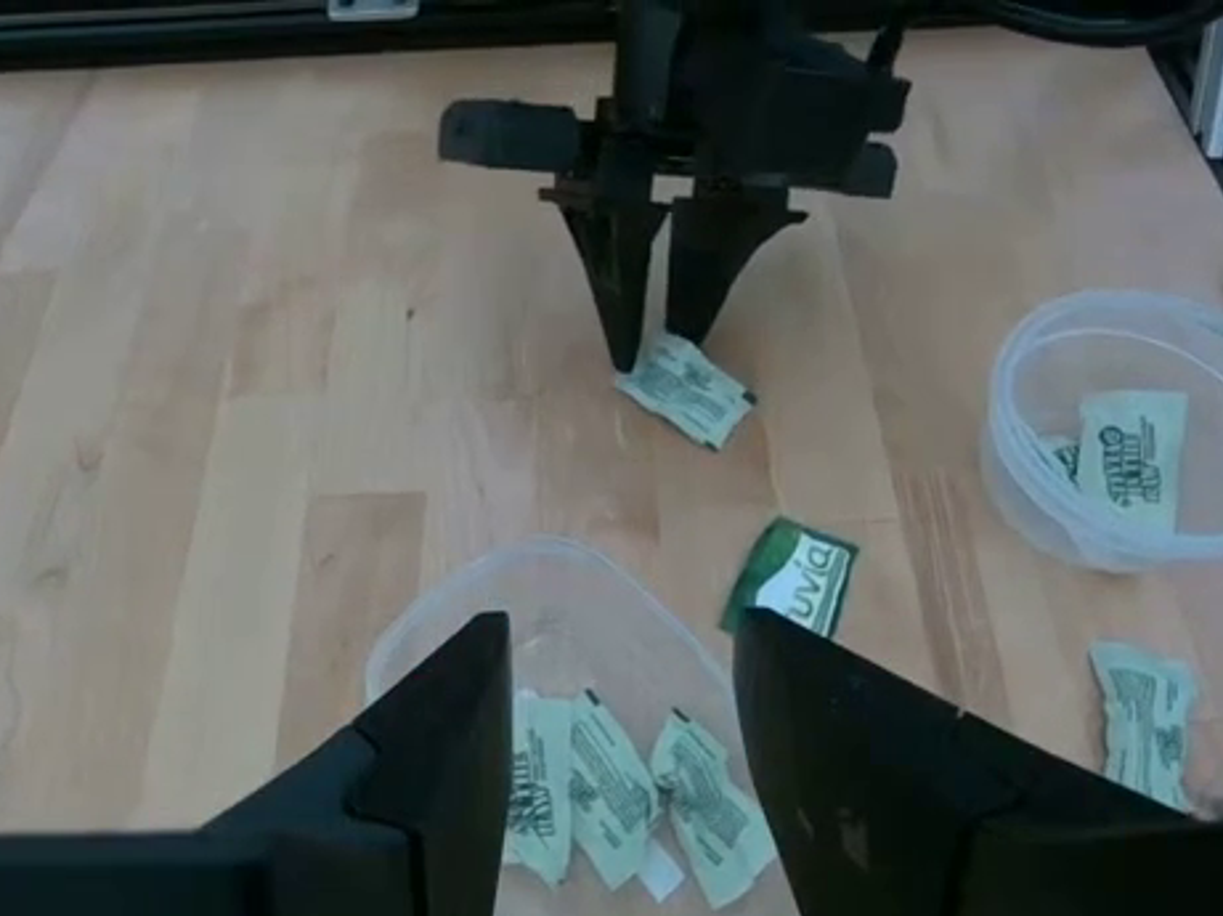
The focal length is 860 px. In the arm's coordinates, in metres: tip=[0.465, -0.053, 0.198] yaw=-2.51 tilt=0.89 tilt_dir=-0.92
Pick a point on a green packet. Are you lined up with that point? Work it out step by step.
Green packet: at (791, 582)
Spot straight below the gripper: (584, 857)
Offset right in the image ≈ 0.078 m
Offset up in the image ≈ 0.094 m
Image right, in the arm's axes = (cos(yaw), sin(yaw)) = (cos(-2.51), sin(-2.51)) = (-0.807, -0.590)
Image up, in the arm's axes = (-sin(yaw), cos(yaw)) = (0.590, -0.807)
Move = offset right × image right + offset up × image up = 0.078 × (-0.807, -0.590) + 0.094 × (0.590, -0.807) = (-0.007, -0.122) m
New position = tip + move = (0.465, -0.053) + (-0.007, -0.122) = (0.458, -0.175) m
Distance to move = √((-0.007)² + (-0.122)²) = 0.122 m
Lined up (within 0.02 m)? 0.122 ≥ 0.02, so no
